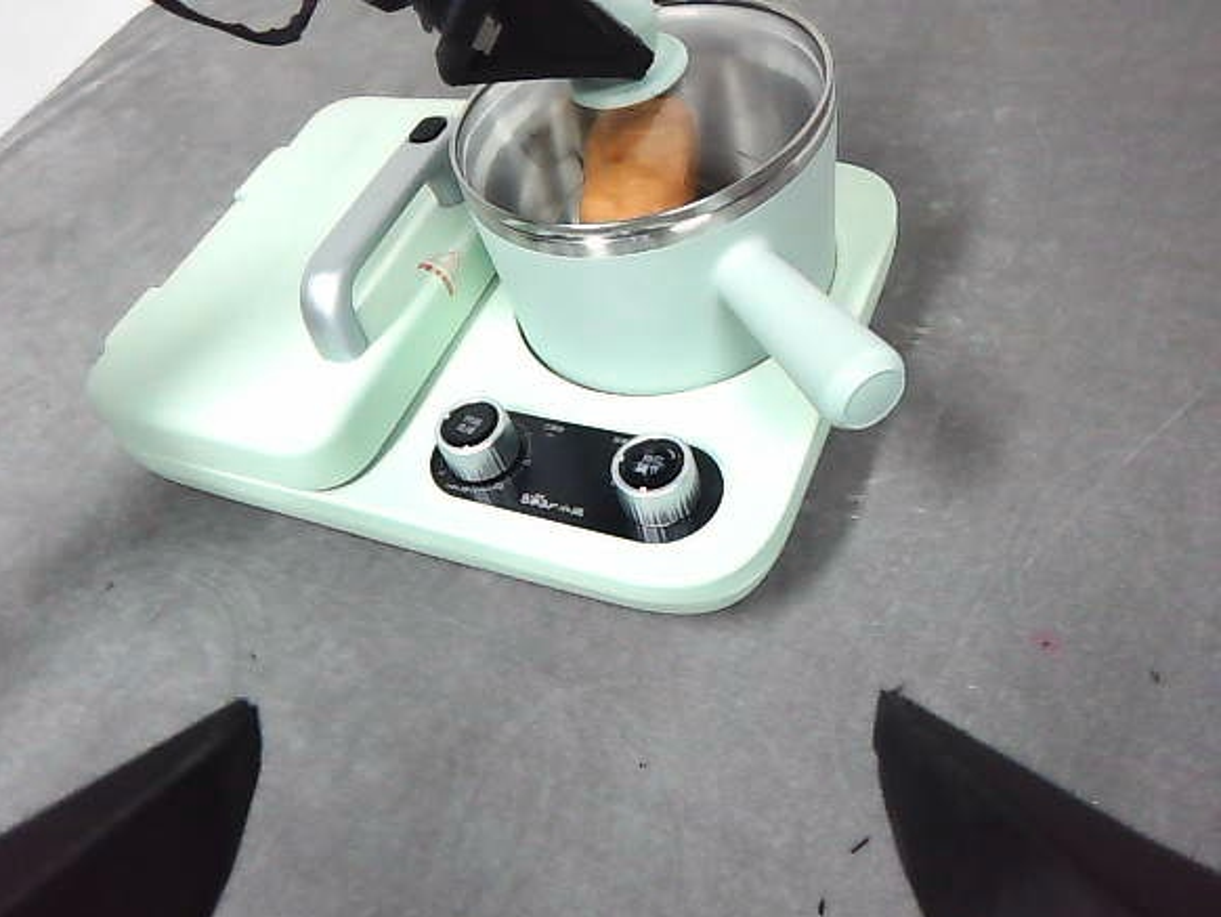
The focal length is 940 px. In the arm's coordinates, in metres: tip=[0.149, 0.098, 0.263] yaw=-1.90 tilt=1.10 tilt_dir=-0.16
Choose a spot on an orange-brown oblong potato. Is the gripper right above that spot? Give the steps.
Orange-brown oblong potato: at (636, 154)
Going straight down, the gripper lands: below the image
Gap right in the image ≈ -0.001 m
Gap up in the image ≈ 0.294 m
Image right, in the arm's axes = (cos(yaw), sin(yaw)) = (cos(-1.90), sin(-1.90)) = (-0.323, -0.946)
Image up, in the arm's axes = (-sin(yaw), cos(yaw)) = (0.946, -0.323)
Move = gap right × image right + gap up × image up = -0.001 × (-0.323, -0.946) + 0.294 × (0.946, -0.323) = (0.278, -0.094) m
Target = tip + move = (0.149, 0.098) + (0.278, -0.094) = (0.427, 0.004) m
Distance to move = √(0.278² + (-0.094)²) = 0.293 m
Lined up (within 0.02 m)? 0.293 ≥ 0.02, so no
